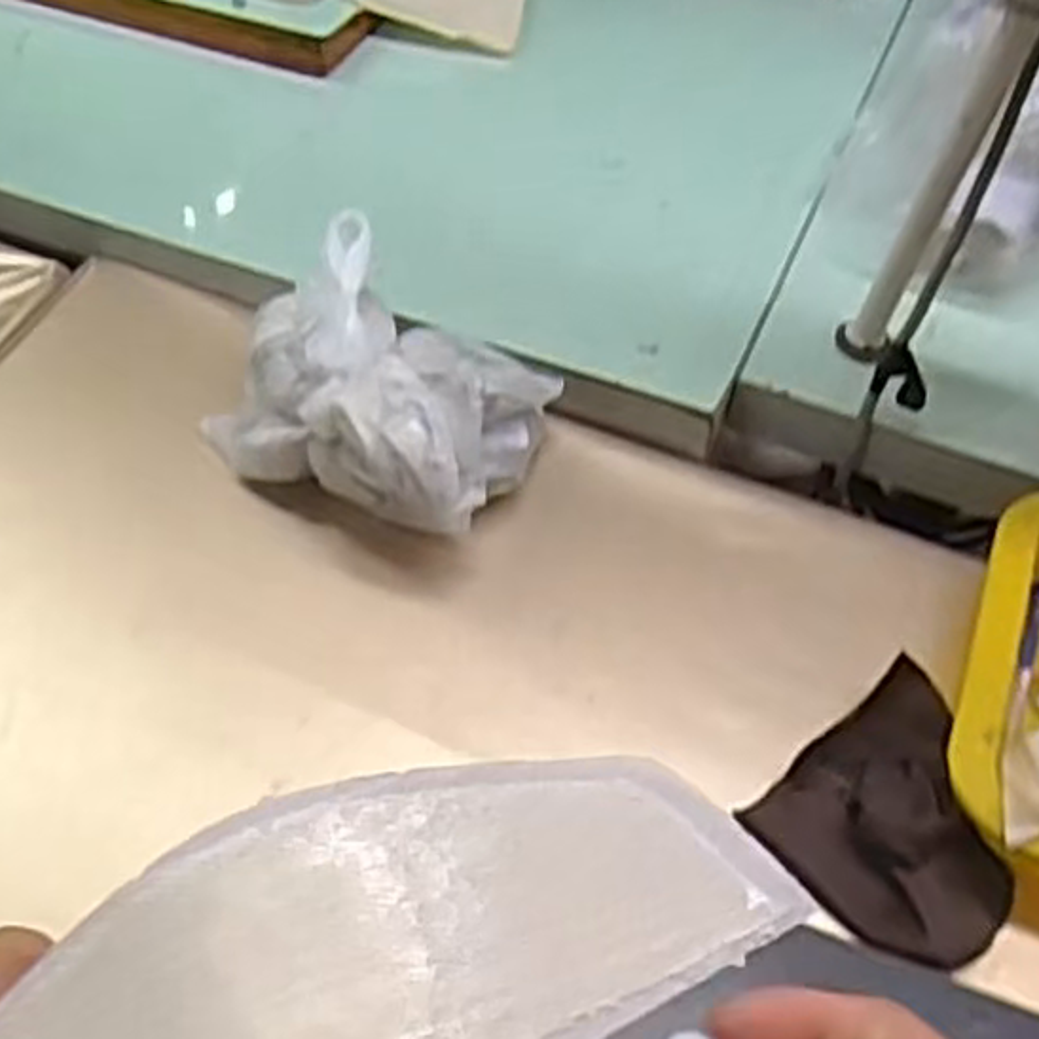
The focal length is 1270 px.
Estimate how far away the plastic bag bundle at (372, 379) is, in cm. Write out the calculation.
Opposite edges: (263, 303), (501, 497)
Actual size ≈ 15.3 cm
Size in the image = √((501 − 263)² + (497 − 303)²) = 307 px
Distance = focal length × actual size / size in the image = 1270 × 15.3 / 307 = 63.3 cm
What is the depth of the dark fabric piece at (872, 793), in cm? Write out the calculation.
Opposite edges: (809, 742), (995, 937)
Actual size ≈ 11.1 cm
Size in the image = √((995 − 809)² + (937 − 742)²) = 269 px
Distance = focal length × actual size / size in the image = 1270 × 11.1 / 269 = 52.4 cm
